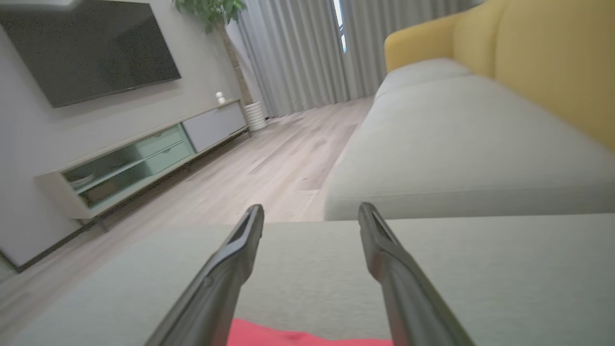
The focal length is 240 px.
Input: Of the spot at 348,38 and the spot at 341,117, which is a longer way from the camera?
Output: The spot at 348,38
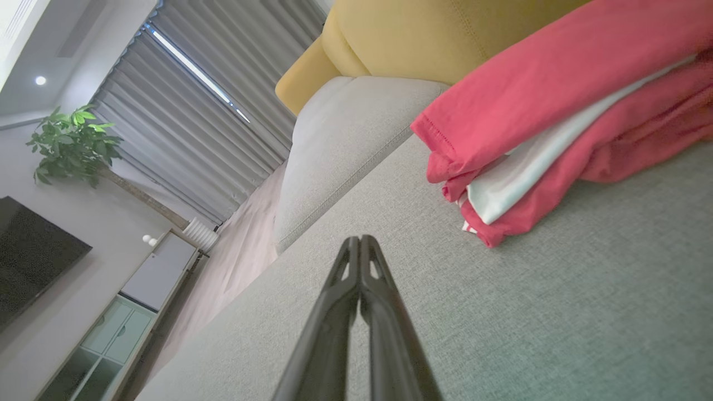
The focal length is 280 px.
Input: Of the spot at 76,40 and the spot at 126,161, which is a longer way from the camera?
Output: The spot at 126,161
